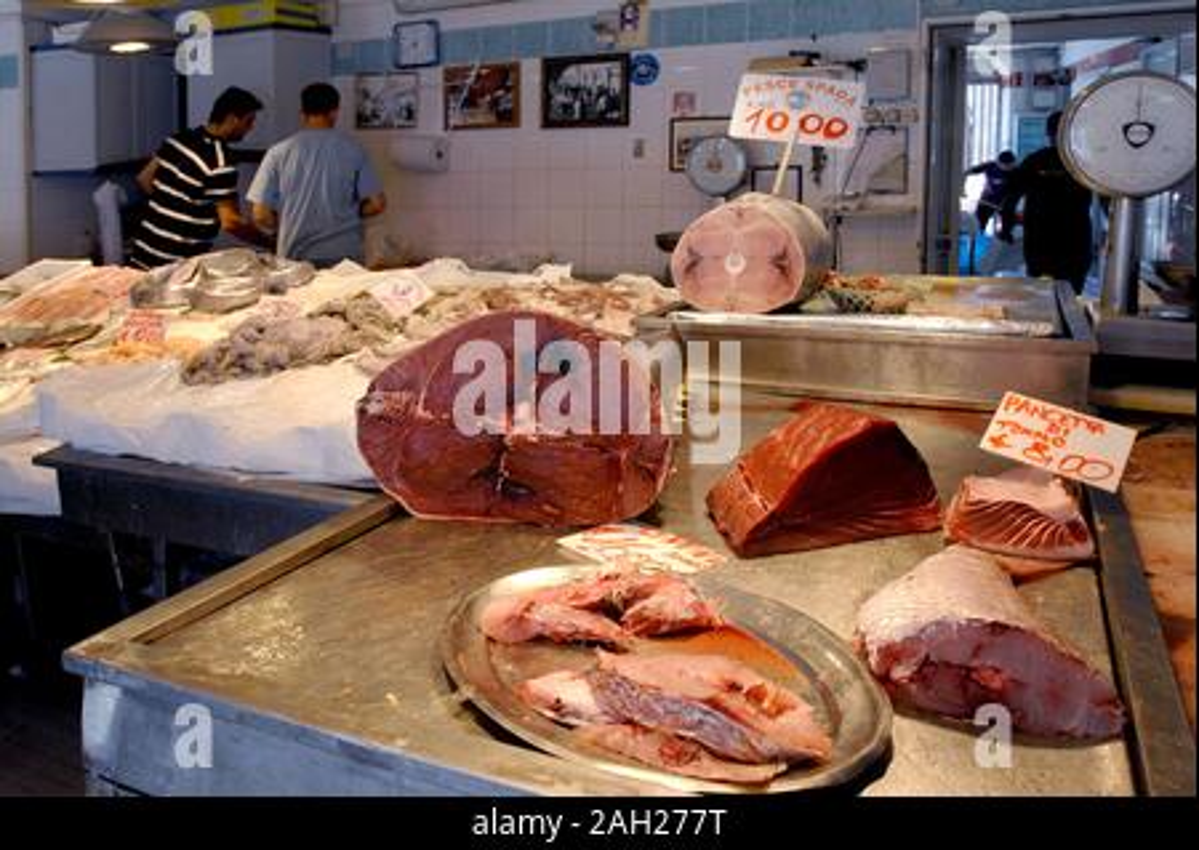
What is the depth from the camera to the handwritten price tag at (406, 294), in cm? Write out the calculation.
Edges: (381, 308), (421, 278)
True size across the view: about 15.8 cm
Size in the image = sqrt((421 - 381)^2 + (308 - 278)^2) = 50 px
Focal length: about 1120 px
Distance from the camera = focal length * true size / size in the image = 1120 * 15.8 / 50 = 353.9 cm
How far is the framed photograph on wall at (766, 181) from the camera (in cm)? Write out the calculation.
Edges: (748, 183), (803, 183)
True size across the view: about 32.6 cm
Size in the image = 803 - 748 = 55 px
Distance from the camera = focal length * true size / size in the image = 1120 * 32.6 / 55 = 663.9 cm
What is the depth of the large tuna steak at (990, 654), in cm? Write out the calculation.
Edges: (927, 556), (1103, 740)
True size across the view: about 30.1 cm
Size in the image = sqrt((1103 - 927)^2 + (740 - 556)^2) = 255 px
Distance from the camera = focal length * true size / size in the image = 1120 * 30.1 / 255 = 132.2 cm
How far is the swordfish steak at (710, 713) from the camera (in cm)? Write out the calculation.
Edges: (596, 660), (831, 750)
True size across the view: about 27.1 cm
Size in the image = sqrt((831 - 596)^2 + (750 - 660)^2) = 252 px
Distance from the camera = focal length * true size / size in the image = 1120 * 27.1 / 252 = 120.4 cm
